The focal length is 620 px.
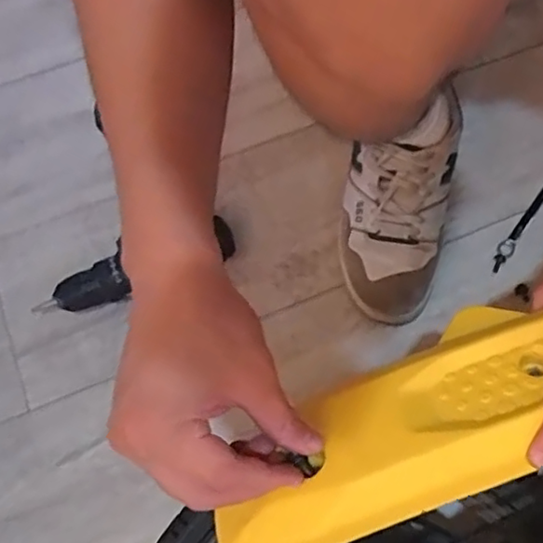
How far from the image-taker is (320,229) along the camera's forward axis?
70.6 centimetres

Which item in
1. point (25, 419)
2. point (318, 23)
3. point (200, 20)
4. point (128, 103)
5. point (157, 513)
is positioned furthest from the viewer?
point (25, 419)

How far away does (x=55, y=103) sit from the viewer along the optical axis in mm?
837

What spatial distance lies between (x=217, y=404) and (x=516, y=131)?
565 millimetres

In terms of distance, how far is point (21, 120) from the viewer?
0.833 metres

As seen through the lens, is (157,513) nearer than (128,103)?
No

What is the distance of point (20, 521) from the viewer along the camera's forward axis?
24.90 inches

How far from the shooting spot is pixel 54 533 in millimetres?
622

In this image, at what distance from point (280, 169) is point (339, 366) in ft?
0.808

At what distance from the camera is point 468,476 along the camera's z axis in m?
0.315

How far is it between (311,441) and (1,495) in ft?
1.415

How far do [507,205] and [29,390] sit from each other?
548 millimetres

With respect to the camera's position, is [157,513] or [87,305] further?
[87,305]

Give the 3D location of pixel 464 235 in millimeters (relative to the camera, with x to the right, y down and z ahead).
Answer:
(221, -41, 678)

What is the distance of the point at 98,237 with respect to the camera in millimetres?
742

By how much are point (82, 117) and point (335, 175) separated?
32.3cm

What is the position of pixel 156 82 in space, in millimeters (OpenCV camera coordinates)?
(-59, -103, 364)

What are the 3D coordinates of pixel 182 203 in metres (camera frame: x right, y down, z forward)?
(-0.044, -0.035, 0.346)

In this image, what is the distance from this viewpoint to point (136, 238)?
0.349m

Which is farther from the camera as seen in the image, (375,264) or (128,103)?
(375,264)

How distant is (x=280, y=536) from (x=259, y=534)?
12mm

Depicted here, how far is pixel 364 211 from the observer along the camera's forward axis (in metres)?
0.634

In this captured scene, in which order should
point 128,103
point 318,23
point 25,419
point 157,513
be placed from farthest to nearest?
point 25,419 → point 157,513 → point 128,103 → point 318,23
